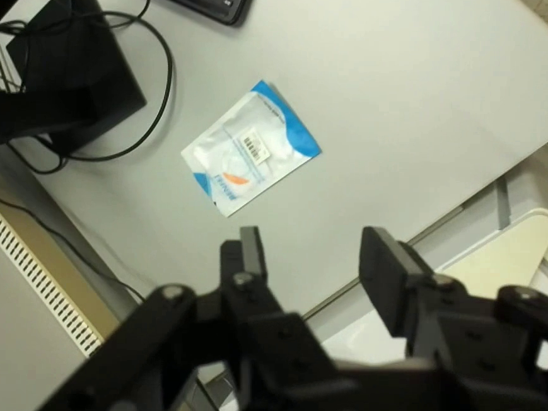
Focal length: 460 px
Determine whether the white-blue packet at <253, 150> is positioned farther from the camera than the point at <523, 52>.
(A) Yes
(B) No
(A)
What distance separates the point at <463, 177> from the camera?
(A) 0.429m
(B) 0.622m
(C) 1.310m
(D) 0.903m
(B)
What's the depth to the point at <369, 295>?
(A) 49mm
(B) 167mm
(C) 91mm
(B)
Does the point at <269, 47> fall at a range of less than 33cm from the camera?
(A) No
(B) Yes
(A)
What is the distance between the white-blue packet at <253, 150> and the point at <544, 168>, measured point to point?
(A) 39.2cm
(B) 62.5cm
(A)
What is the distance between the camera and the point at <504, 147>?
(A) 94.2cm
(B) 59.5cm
(B)
